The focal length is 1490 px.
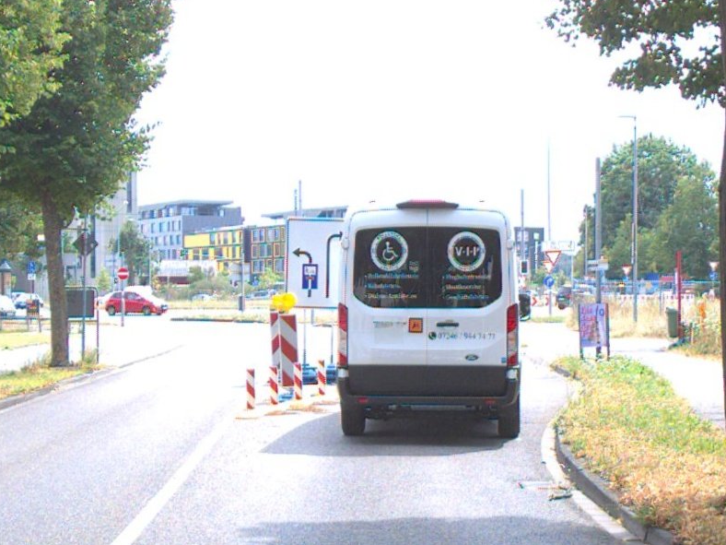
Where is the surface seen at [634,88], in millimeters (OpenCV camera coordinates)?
(2103, -1352, 11525)

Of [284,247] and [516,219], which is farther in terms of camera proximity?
[284,247]

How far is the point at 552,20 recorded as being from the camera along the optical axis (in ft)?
38.5

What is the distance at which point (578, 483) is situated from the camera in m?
12.7

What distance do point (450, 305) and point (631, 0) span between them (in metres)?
4.87

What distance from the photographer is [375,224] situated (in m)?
15.4

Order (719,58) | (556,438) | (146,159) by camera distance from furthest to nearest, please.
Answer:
1. (146,159)
2. (556,438)
3. (719,58)

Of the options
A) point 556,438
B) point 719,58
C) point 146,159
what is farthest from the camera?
point 146,159

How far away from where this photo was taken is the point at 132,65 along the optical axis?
32.0 meters

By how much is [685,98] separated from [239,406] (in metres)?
11.1

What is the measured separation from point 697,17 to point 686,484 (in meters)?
3.49

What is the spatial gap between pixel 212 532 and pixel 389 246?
6.18 m

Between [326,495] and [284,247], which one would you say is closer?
[326,495]

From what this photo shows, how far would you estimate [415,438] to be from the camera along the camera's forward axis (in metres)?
16.3

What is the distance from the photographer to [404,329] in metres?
15.3

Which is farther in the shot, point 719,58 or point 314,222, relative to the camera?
point 314,222

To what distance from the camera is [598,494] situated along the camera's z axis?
11.8 m

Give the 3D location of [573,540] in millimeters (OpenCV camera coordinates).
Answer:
(1345, 1632, 9428)

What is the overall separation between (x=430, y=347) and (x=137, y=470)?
353 centimetres

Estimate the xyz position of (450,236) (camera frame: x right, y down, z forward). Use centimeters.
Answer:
(91, -35, 1531)

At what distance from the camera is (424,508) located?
35.5 feet

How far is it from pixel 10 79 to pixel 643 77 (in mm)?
12327

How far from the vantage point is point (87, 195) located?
3018 centimetres
